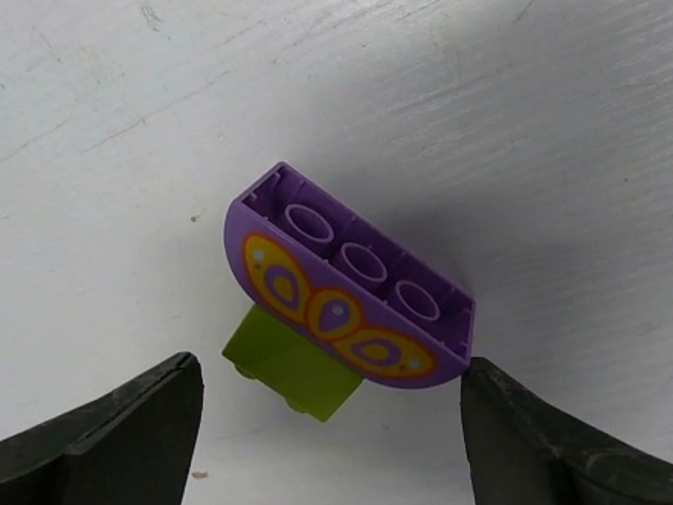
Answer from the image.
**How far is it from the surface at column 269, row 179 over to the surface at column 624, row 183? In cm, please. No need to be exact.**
8 cm

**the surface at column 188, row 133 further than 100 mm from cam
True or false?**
true

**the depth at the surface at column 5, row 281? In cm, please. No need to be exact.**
20 cm

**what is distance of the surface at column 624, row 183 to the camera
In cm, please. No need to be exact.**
14 cm

